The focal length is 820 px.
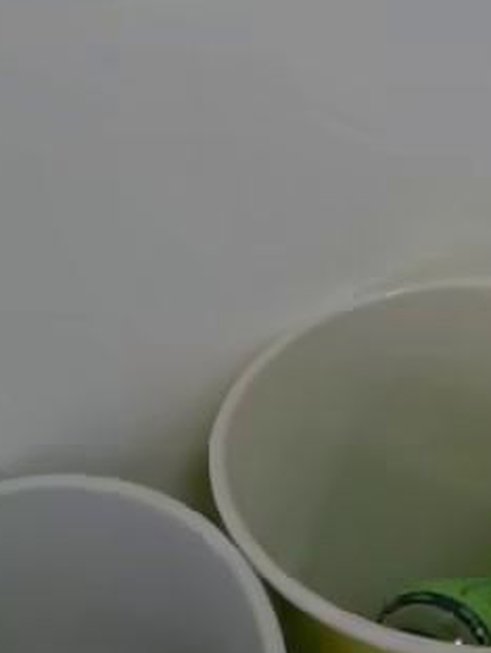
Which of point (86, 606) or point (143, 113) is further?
point (86, 606)

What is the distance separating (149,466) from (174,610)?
0.08 meters

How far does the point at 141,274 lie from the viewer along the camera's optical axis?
33.5cm

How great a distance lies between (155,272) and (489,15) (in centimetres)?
18.9

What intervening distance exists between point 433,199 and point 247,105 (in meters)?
0.11

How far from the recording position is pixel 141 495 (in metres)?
0.32

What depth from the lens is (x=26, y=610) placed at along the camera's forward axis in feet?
1.14

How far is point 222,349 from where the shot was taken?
0.37m

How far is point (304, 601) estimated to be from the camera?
264mm

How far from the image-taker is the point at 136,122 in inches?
12.19

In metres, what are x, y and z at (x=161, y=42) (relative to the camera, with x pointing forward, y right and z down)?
(0.303, -0.031, -0.106)

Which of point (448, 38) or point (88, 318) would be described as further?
point (448, 38)

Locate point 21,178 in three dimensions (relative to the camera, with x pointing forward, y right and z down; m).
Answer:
(0.296, -0.082, -0.054)

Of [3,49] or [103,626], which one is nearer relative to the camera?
[3,49]

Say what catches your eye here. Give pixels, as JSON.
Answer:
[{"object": "bright green label", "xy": [458, 612]}]

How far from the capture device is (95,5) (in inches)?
11.26

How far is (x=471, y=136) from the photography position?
0.39 metres

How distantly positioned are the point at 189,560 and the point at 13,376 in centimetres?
10.1
